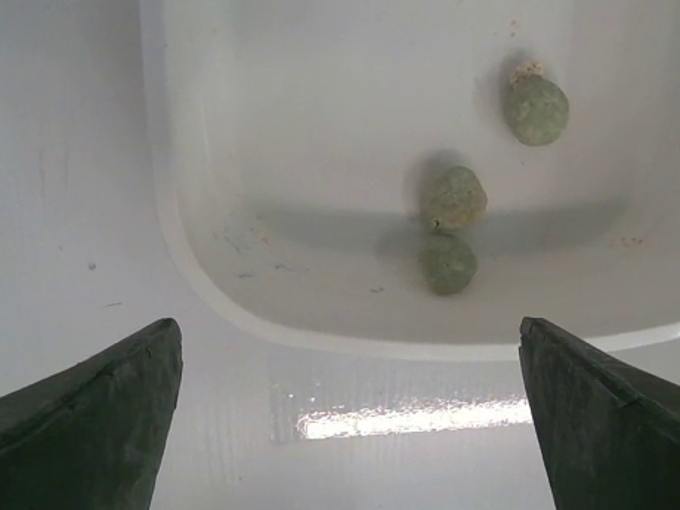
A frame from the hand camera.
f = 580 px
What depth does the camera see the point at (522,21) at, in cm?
~29.5 centimetres

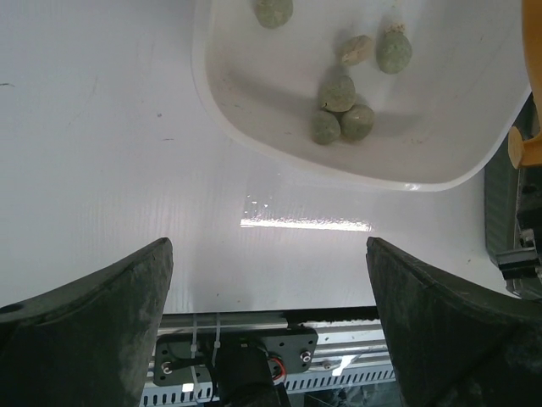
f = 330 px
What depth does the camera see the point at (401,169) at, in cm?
~30.9 centimetres

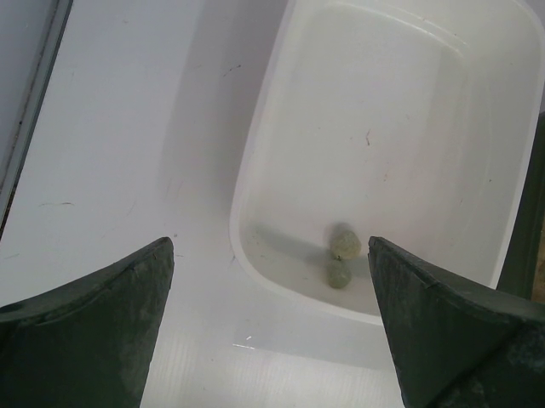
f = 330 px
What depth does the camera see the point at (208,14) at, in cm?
~35.9 centimetres

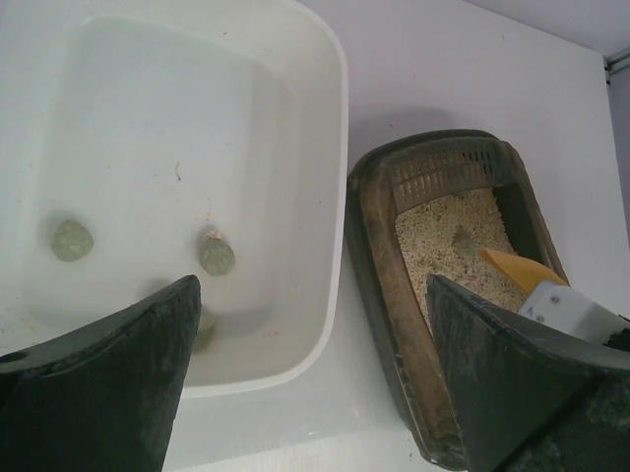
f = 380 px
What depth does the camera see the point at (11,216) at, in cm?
~30.9 centimetres

